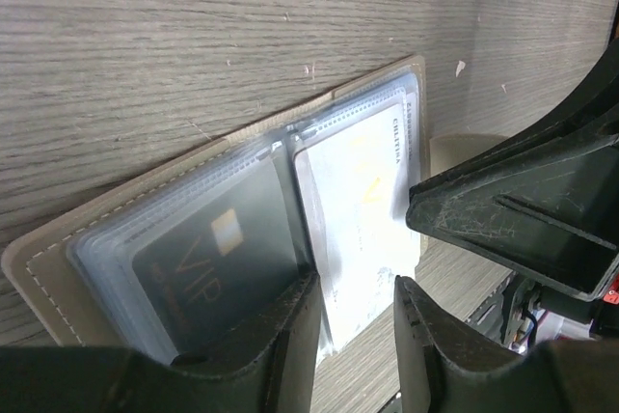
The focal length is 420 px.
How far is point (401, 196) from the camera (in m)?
0.187
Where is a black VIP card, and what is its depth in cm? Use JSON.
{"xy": [215, 267], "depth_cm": 12.3}
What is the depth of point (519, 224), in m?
0.166
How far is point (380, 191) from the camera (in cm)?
17.3
